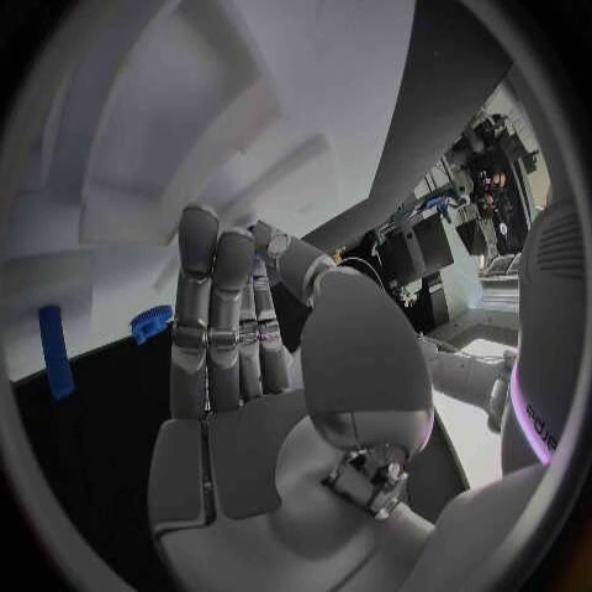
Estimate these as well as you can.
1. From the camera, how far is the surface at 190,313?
7.1 cm
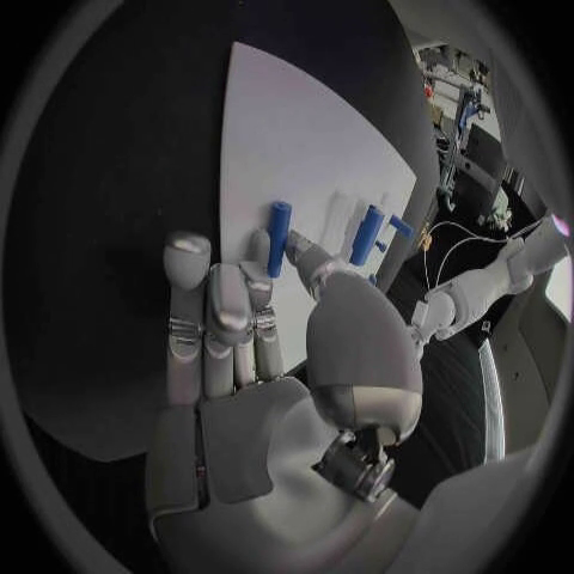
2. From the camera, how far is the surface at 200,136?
6.7 cm
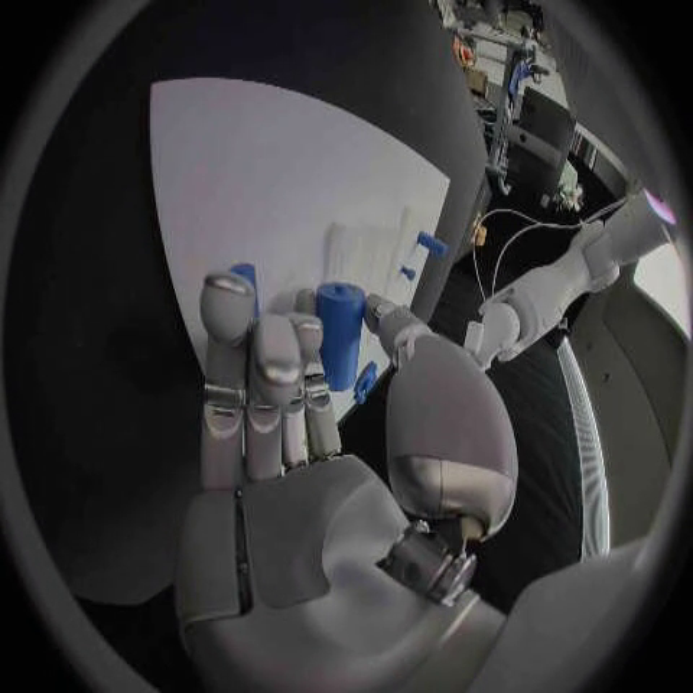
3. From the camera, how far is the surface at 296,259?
12.9 cm
